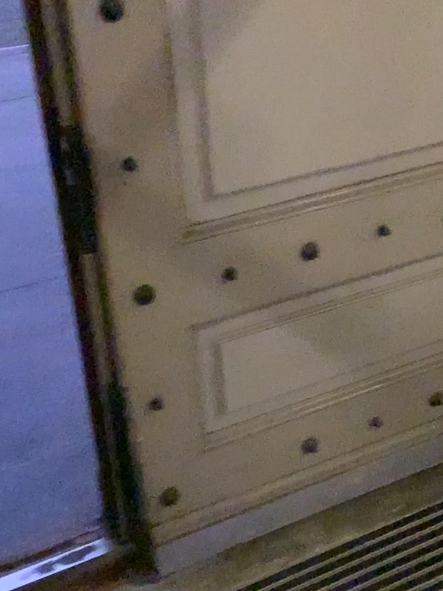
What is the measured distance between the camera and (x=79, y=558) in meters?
1.94

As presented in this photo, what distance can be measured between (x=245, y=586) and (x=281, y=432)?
1.14ft

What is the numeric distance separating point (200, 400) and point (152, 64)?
2.38 feet

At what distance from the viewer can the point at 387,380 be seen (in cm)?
206

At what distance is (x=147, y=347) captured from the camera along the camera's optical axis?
1.71 metres

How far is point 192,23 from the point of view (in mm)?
1487

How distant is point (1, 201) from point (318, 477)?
2463mm

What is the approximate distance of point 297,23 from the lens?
1.57 meters

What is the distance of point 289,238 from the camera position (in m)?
1.75

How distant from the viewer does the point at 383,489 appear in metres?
2.13

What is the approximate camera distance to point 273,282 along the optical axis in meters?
1.78

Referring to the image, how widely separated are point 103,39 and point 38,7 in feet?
0.40

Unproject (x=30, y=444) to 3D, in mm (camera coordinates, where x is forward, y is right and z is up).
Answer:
(2342, -519, -407)

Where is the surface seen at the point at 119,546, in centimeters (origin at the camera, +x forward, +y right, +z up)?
(194, -23, -57)

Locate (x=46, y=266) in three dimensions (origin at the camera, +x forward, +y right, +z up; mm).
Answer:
(3362, -683, 112)

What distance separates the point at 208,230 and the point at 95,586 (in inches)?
34.0

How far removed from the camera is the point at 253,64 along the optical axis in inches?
61.6
